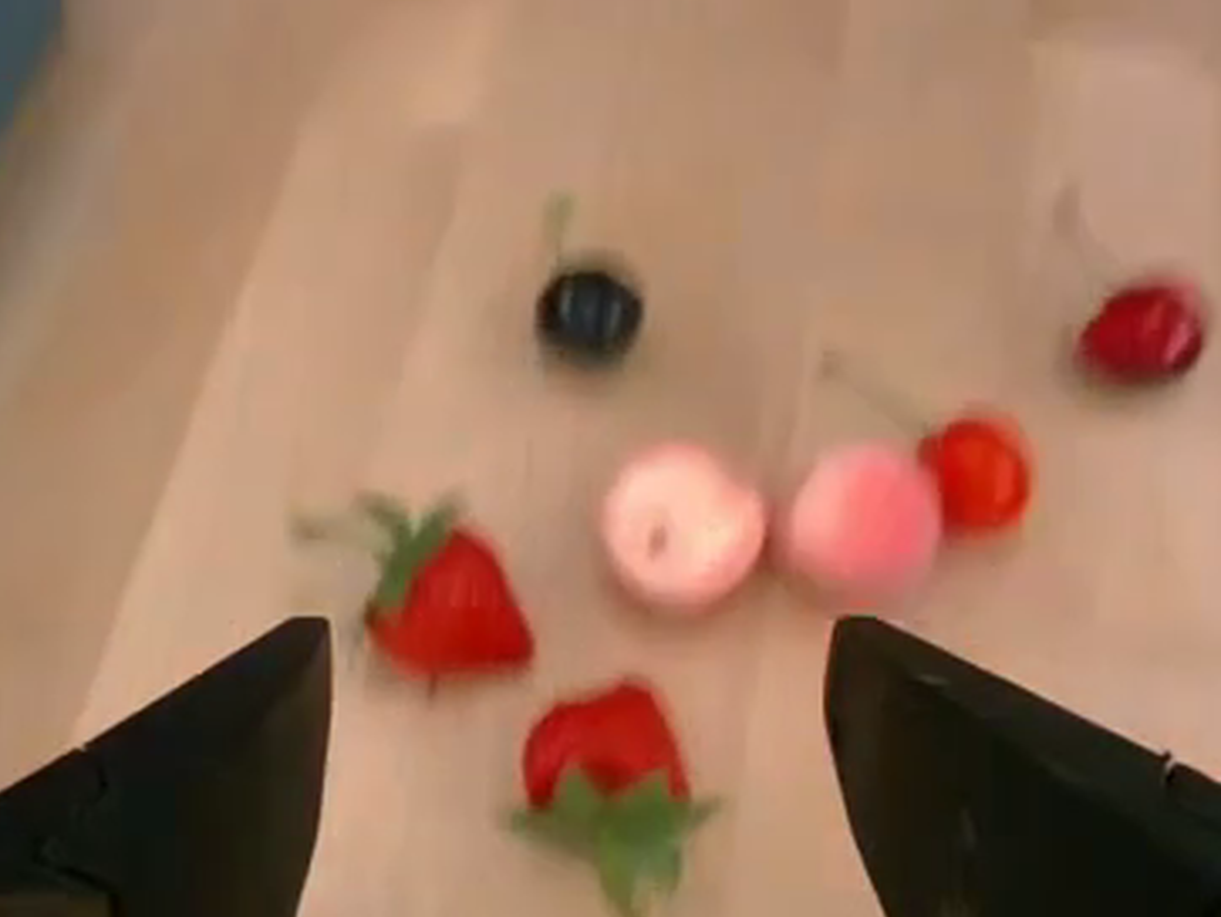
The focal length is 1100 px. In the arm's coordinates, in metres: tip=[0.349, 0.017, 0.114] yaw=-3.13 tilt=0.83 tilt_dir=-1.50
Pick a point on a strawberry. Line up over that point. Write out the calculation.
Strawberry: at (615, 810)
Where the gripper would land: (548, 843)
Gap right in the picture ≈ 0.013 m
Gap up in the picture ≈ 0.004 m
Picture right, in the arm's axes = (cos(yaw), sin(yaw)) = (cos(-3.13), sin(-3.13)) = (-1.000, -0.012)
Picture up, in the arm's axes = (-sin(yaw), cos(yaw)) = (0.012, -1.000)
Move = gap right · picture right + gap up · picture up = 0.013 · (-1.000, -0.012) + 0.004 · (0.012, -1.000) = (-0.013, -0.004) m
Goal = tip + move = (0.349, 0.017) + (-0.013, -0.004) = (0.336, 0.013) m
Length of the move = √((-0.013)² + (-0.004)²) = 0.014 m
Lined up to begin with (within 0.02 m)? 0.014 < 0.02, so yes
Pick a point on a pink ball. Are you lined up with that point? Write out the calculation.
Pink ball: at (861, 527)
Where the gripper would land: (548, 843)
Gap right in the picture ≈ 0.064 m
Gap up in the picture ≈ 0.056 m
Picture right, in the arm's axes = (cos(yaw), sin(yaw)) = (cos(-3.13), sin(-3.13)) = (-1.000, -0.012)
Picture up, in the arm's axes = (-sin(yaw), cos(yaw)) = (0.012, -1.000)
Move = gap right · picture right + gap up · picture up = 0.064 · (-1.000, -0.012) + 0.056 · (0.012, -1.000) = (-0.063, -0.057) m
Goal = tip + move = (0.349, 0.017) + (-0.063, -0.057) = (0.286, -0.040) m
Length of the move = √((-0.063)² + (-0.057)²) = 0.085 m
Lined up (within 0.02 m)? 0.085 ≥ 0.02, so no
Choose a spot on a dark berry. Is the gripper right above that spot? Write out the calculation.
Dark berry: at (591, 301)
Where the gripper would land: (548, 843)
Gap right in the picture ≈ 0.014 m
Gap up in the picture ≈ 0.117 m
Picture right, in the arm's axes = (cos(yaw), sin(yaw)) = (cos(-3.13), sin(-3.13)) = (-1.000, -0.012)
Picture up, in the arm's axes = (-sin(yaw), cos(yaw)) = (0.012, -1.000)
Move = gap right · picture right + gap up · picture up = 0.014 · (-1.000, -0.012) + 0.117 · (0.012, -1.000) = (-0.013, -0.117) m
Goal = tip + move = (0.349, 0.017) + (-0.013, -0.117) = (0.336, -0.100) m
Length of the move = √((-0.013)² + (-0.117)²) = 0.118 m
Lined up (within 0.02 m)? 0.118 ≥ 0.02, so no
